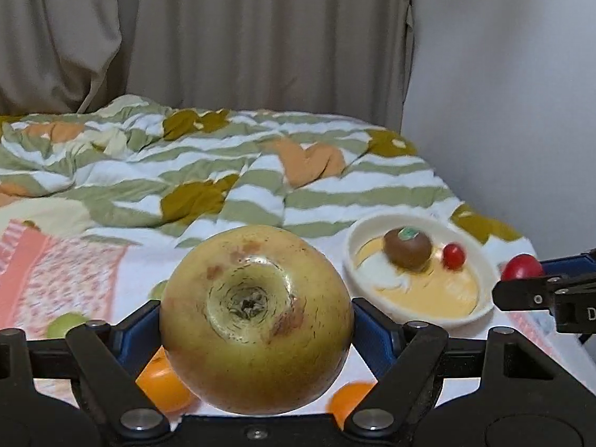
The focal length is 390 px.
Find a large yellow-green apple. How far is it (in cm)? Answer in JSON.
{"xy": [256, 309], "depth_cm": 11.3}
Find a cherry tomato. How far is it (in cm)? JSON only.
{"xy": [522, 267], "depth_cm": 19.7}
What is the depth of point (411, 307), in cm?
40.4
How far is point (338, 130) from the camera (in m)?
1.269
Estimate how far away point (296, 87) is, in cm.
152.5
